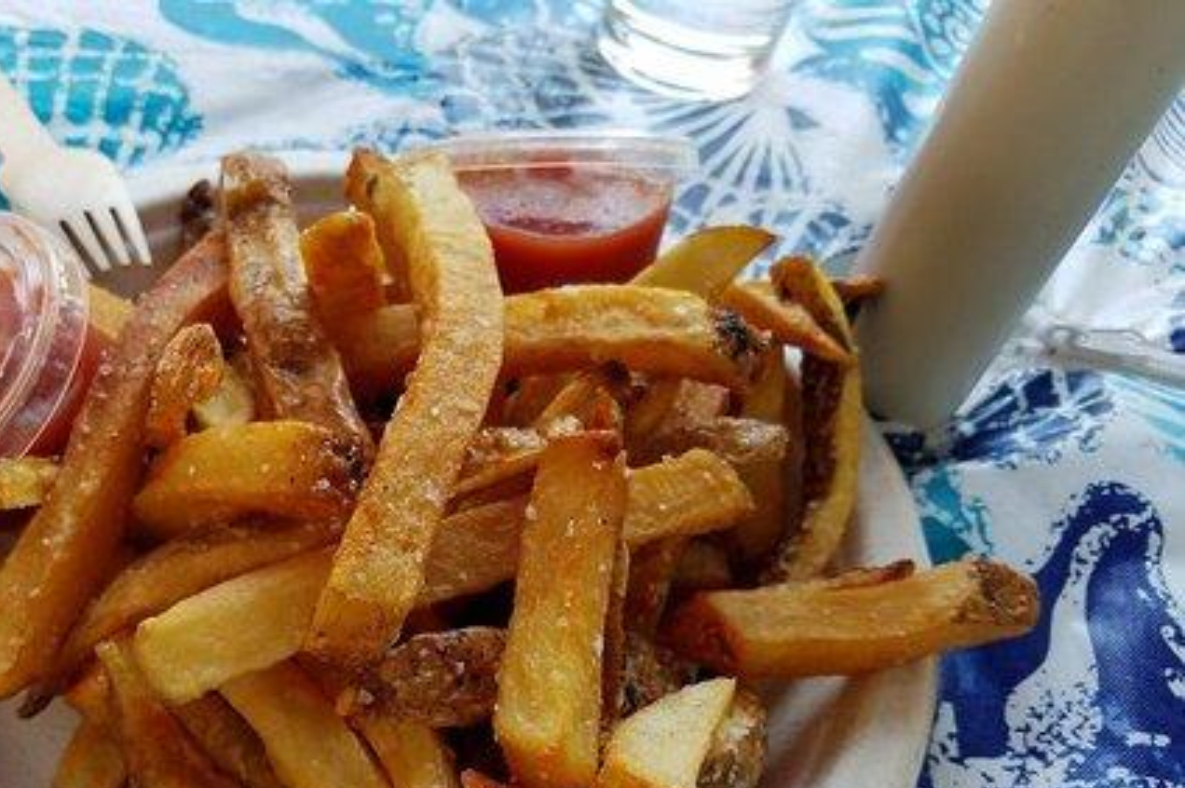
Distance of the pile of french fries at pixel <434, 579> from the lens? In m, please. Approximately 0.397 m.
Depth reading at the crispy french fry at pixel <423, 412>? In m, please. The crispy french fry at pixel <423, 412> sits about 0.386 m away.
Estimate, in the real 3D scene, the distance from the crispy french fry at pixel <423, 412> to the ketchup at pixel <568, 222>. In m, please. I'd say 0.120 m.
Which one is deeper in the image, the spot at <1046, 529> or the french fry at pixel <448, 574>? the spot at <1046, 529>
